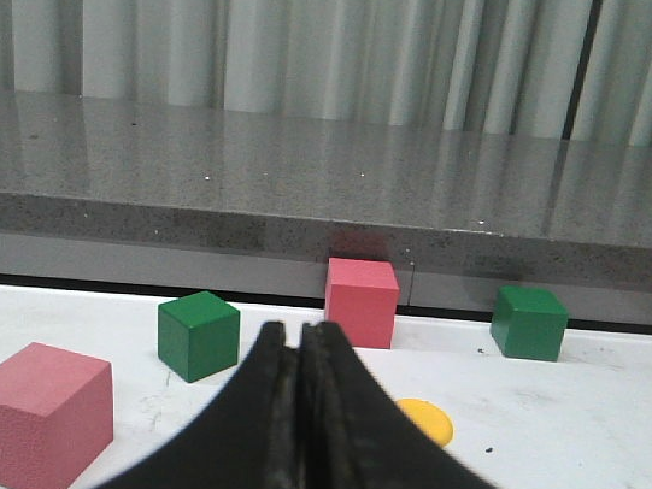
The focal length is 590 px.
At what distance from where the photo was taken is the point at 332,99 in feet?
3.74

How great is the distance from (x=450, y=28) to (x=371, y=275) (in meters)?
0.76

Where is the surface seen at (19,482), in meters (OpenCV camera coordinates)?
(-0.172, 0.134, 0.334)

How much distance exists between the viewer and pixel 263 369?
98 millimetres

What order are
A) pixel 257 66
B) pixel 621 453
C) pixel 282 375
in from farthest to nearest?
pixel 257 66 > pixel 621 453 > pixel 282 375

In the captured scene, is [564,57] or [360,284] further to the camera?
[564,57]

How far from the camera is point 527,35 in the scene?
1121 millimetres

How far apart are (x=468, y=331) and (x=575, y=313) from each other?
0.12 meters

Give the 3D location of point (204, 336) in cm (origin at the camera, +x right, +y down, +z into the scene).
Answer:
(-9.3, 7.0, 45.0)

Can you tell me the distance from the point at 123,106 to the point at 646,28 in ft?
3.21

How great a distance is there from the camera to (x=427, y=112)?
1.19 meters

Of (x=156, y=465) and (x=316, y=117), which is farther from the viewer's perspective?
(x=316, y=117)

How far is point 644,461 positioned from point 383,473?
1.423ft

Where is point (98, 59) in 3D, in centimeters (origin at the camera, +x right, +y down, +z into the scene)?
(-43.3, -35.1, 110.8)

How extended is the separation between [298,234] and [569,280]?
268 mm

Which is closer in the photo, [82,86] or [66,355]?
[66,355]

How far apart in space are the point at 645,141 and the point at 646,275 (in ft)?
2.34

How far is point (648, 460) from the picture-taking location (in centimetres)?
42.6

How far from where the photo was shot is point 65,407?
330 mm

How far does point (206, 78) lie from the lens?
115.1cm

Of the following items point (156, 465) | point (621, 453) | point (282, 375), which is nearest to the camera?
point (156, 465)

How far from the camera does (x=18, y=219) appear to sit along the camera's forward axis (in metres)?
0.56

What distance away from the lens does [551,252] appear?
576 mm
